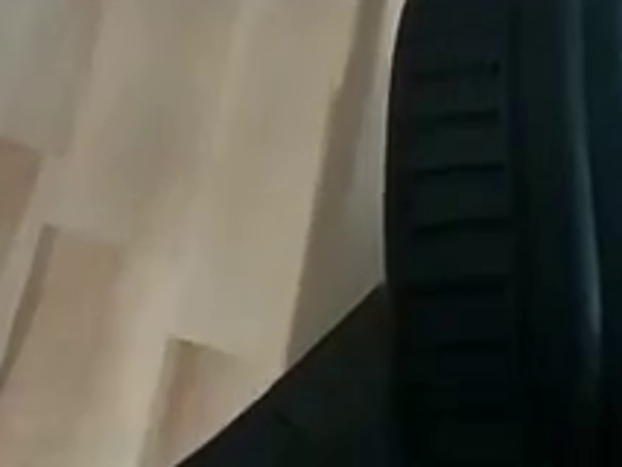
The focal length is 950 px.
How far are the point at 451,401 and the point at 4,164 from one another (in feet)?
0.805

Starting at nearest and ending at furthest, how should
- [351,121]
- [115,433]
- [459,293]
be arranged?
[459,293] → [115,433] → [351,121]

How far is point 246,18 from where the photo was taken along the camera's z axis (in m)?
0.364

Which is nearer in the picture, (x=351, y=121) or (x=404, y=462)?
(x=404, y=462)

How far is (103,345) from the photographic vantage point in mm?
306

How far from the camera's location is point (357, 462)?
0.067 meters

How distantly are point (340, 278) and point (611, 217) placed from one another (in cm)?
28.1

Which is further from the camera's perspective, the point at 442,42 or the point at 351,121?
the point at 351,121

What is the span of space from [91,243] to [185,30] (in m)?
0.088

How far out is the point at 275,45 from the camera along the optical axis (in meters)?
0.369

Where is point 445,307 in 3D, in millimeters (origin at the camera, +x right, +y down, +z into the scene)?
(12, 6, 83)

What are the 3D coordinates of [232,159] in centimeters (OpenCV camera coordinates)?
(-2.7, -2.7, 34.6)

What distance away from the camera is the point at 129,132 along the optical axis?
327mm

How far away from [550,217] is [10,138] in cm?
25.3

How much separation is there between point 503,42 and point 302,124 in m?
0.283

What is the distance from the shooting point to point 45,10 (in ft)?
1.054

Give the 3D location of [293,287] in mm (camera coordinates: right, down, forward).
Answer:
(-5, 19, 347)

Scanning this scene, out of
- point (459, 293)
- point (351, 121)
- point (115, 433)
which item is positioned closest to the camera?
point (459, 293)

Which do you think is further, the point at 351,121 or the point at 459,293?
the point at 351,121

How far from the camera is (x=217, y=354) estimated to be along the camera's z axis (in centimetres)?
32.6

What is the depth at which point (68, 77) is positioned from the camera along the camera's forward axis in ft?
1.050

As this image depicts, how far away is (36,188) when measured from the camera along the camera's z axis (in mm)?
306

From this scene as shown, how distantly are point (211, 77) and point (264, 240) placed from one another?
0.063 meters
